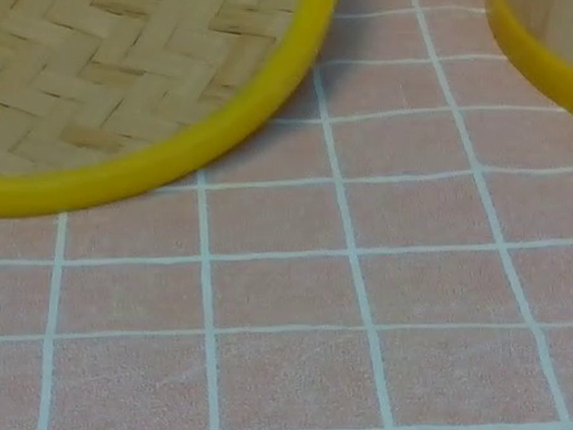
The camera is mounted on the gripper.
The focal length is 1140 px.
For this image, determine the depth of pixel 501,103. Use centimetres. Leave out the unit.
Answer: 44.7
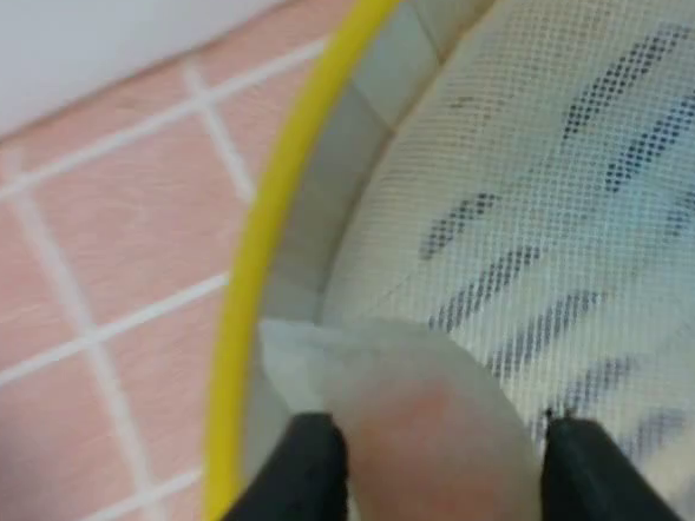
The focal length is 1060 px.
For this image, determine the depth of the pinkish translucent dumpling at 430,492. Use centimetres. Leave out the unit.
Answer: 11.8
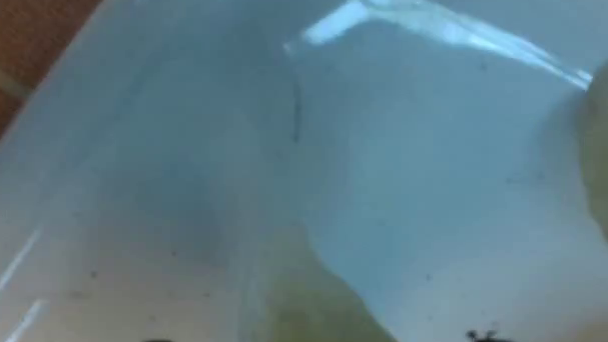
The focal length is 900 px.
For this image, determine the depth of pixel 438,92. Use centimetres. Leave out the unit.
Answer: 15.0
